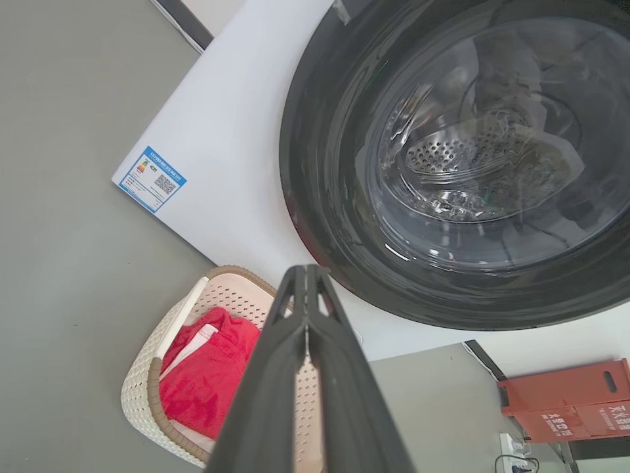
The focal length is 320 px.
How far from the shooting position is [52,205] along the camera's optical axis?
47.7cm

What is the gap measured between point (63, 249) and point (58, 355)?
0.15 meters

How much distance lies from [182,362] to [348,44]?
451 mm

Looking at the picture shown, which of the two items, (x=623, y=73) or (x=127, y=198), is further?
(x=127, y=198)

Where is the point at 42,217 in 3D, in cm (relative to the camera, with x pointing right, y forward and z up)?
(-40.5, 46.0, 2.8)

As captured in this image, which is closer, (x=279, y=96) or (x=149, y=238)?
(x=279, y=96)

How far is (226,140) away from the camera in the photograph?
1.430 ft

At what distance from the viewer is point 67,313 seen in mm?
438

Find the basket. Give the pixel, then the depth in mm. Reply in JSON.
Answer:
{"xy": [144, 375], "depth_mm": 353}

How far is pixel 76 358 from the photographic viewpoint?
424mm

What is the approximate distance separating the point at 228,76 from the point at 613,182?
46.5cm

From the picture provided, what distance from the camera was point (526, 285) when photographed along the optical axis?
0.44 meters

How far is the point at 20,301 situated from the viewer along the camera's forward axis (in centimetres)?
40.1

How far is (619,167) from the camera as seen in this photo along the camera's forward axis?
0.35 metres

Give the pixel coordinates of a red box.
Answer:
[574,401]

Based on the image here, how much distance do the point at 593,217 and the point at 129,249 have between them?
2.210 feet

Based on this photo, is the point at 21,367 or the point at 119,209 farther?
the point at 119,209

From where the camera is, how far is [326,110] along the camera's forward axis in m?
0.35

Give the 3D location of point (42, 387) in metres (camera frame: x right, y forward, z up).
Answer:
(-0.337, 0.384, -0.188)
